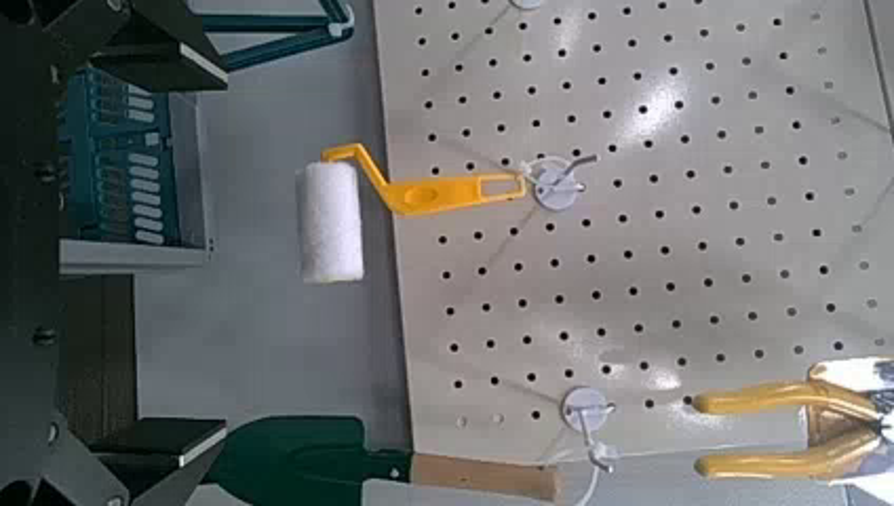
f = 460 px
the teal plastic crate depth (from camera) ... 32.0 cm
